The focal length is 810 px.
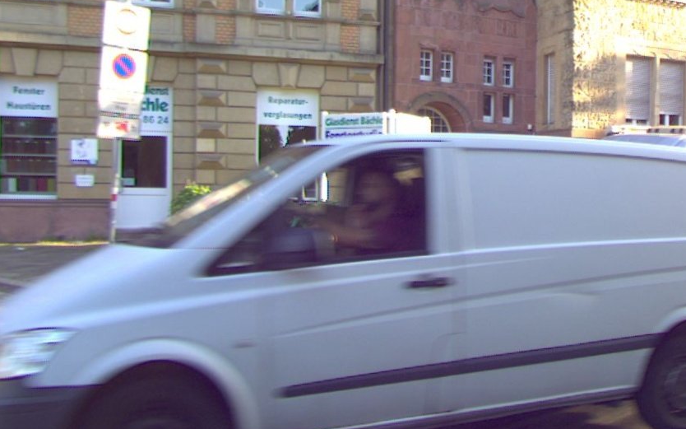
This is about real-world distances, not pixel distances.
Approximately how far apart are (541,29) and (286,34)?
254 inches

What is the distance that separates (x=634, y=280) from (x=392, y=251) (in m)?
1.60

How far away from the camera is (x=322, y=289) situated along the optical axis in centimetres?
421

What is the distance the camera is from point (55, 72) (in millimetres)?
18959

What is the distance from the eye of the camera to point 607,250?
4735 mm

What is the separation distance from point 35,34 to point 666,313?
16.9 metres

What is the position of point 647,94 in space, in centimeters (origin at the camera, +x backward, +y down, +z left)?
(-2003, -301, -791)

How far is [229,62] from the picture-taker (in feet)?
62.9

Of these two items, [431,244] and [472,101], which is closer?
[431,244]

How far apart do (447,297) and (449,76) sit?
1618 centimetres

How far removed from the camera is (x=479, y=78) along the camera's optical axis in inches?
799

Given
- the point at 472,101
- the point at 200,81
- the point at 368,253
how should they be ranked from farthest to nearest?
1. the point at 472,101
2. the point at 200,81
3. the point at 368,253

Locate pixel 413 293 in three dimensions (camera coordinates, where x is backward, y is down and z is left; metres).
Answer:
(-4.34, 0.40, -0.39)

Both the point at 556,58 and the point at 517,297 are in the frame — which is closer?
the point at 517,297

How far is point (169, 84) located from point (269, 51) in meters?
2.27

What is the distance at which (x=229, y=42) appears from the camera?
1917 cm

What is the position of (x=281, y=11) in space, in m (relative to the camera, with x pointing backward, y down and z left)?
(-19.19, -4.46, 1.31)

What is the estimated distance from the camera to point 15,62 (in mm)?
19188

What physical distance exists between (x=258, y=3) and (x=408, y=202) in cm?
1530

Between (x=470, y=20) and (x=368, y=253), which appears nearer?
(x=368, y=253)

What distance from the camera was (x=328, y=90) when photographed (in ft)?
63.7

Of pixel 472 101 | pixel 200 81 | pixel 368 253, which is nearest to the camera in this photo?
pixel 368 253

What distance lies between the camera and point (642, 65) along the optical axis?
20.0 metres
